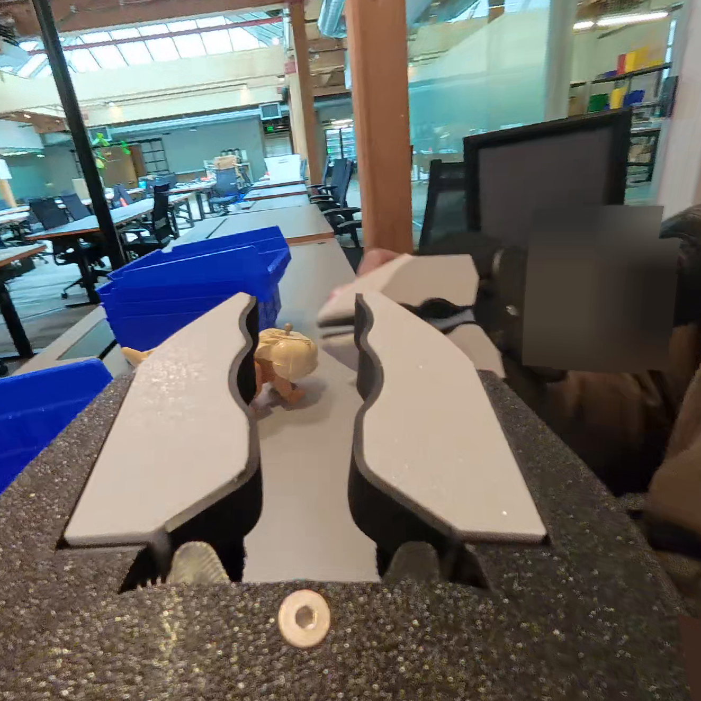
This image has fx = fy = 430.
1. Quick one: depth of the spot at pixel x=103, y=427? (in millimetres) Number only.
76
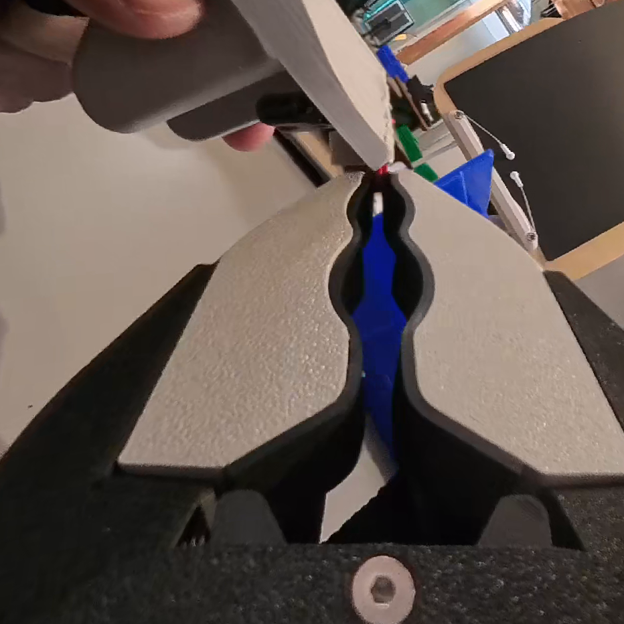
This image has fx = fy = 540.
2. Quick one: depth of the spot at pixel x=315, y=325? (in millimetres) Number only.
86
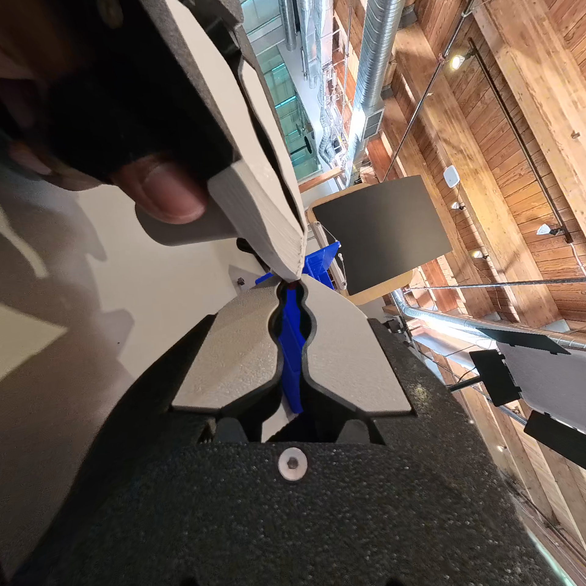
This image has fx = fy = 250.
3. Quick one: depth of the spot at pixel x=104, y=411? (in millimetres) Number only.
111
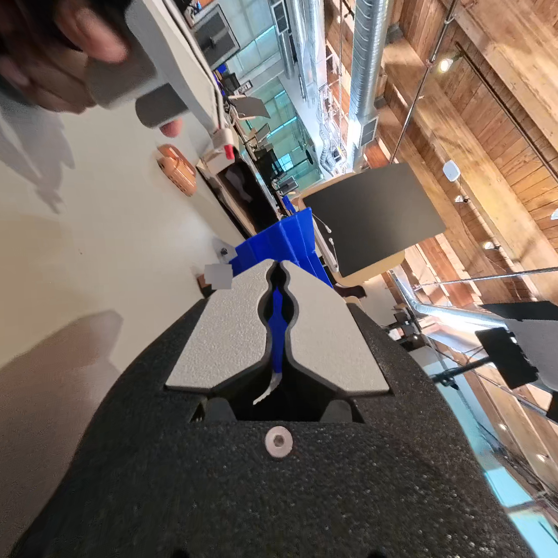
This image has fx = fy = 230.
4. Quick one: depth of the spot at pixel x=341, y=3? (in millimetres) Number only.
3708
